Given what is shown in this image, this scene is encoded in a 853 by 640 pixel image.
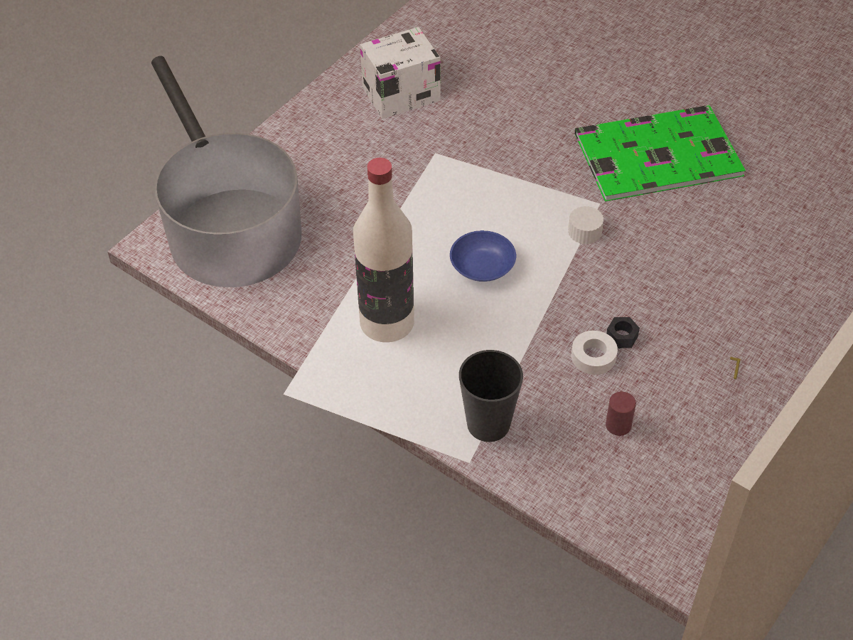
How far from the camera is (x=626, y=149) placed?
207.1 cm

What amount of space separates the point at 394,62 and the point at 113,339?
1093mm

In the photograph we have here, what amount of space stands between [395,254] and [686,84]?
719 mm

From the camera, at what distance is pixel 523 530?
256.9 centimetres

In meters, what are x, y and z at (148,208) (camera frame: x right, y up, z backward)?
(-0.644, 0.259, -3.112)

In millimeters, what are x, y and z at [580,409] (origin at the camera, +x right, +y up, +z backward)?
(204, -118, -1781)

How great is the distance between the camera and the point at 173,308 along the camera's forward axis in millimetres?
2921

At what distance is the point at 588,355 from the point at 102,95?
193.4 cm

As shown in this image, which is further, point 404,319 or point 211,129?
point 211,129

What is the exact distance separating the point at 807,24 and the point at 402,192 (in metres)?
0.78

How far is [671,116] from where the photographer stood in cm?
211.7

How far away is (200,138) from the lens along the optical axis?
194.6 centimetres

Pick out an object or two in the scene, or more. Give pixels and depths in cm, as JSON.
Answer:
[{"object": "bowl", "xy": [483, 255], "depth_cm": 194.6}, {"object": "nut", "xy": [625, 326], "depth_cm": 185.5}]

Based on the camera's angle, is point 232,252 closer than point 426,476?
Yes

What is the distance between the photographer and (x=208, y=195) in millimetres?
2026

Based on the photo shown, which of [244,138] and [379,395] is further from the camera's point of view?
[244,138]

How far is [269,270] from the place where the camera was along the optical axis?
1917 millimetres

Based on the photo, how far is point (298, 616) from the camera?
2.46 m
